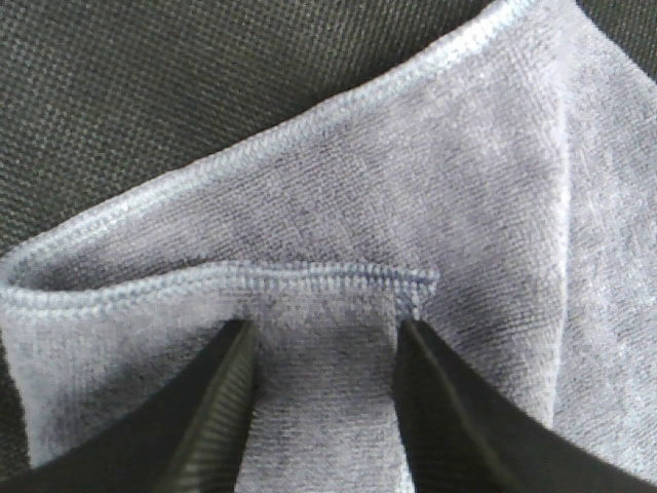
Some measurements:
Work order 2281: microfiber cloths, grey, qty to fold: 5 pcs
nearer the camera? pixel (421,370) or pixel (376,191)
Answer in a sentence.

The closer one is pixel (421,370).

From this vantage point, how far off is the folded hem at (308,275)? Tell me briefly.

12.4 centimeters, roughly.

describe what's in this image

A close-up of a soft grey cloth with stitched edges, folded over itself on a dark woven surface, with two dark gripper fingers at the bottom.

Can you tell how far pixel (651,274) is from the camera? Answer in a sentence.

Pixel (651,274) sits about 13.9 centimeters away.

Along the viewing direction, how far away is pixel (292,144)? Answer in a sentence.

I'd estimate 12.5 centimeters.

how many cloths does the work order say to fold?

5 pcs

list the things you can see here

A grey cloth, a dark textured surface and two black gripper fingers.

